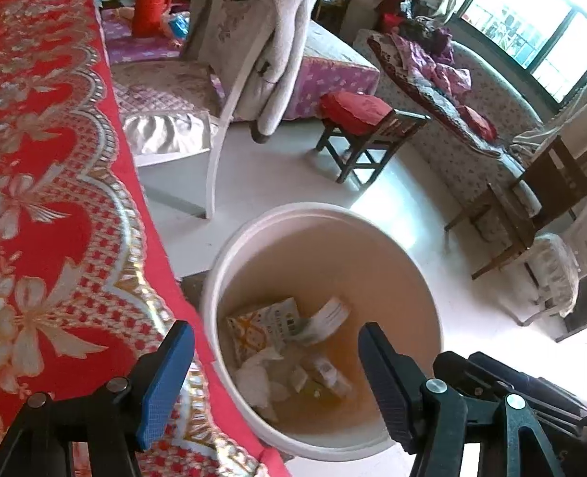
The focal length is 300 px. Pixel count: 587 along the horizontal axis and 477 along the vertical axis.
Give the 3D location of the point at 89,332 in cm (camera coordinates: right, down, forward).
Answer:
(-12.1, 5.5, 13.9)

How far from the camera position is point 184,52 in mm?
856

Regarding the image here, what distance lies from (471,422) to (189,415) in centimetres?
14.3

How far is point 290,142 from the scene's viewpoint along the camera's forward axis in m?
1.507

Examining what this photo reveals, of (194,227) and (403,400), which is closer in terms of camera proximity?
(403,400)

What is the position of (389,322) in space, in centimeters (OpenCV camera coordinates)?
(13.0, 11.1, 37.4)

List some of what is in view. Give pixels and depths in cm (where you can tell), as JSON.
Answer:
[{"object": "cream bucket", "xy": [397, 252], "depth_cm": 34.2}, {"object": "sofa", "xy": [472, 100], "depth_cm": 203.2}, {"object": "yellow-patterned wrapper", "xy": [266, 326], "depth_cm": 44.2}, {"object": "red-clothed table", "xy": [16, 134]}]

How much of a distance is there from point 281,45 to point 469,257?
1.615 m

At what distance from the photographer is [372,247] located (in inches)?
13.99

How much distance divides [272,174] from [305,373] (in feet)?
3.443

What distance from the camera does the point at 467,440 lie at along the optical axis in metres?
0.062

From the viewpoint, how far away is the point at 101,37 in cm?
33.7

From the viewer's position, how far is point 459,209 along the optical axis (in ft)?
5.995

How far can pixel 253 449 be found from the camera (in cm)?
15.4

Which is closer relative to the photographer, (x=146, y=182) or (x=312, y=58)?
(x=146, y=182)

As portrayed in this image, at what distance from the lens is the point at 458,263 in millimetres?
1522

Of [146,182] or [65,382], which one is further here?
[146,182]

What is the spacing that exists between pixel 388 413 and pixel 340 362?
0.385 m
